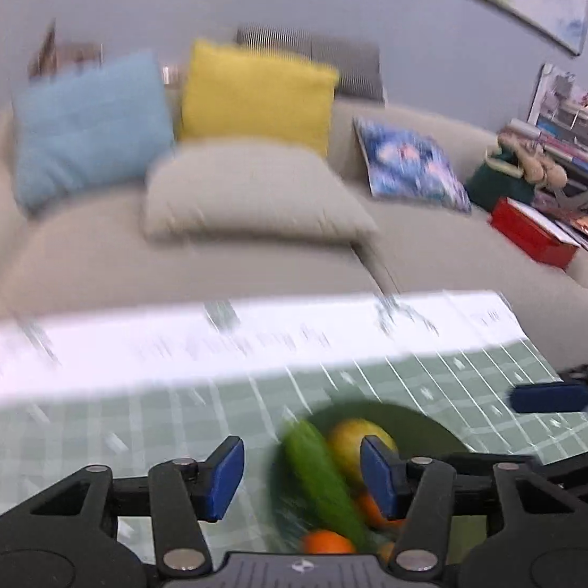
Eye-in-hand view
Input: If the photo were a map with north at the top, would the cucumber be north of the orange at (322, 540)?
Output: yes
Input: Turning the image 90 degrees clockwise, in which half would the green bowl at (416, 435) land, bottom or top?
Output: bottom
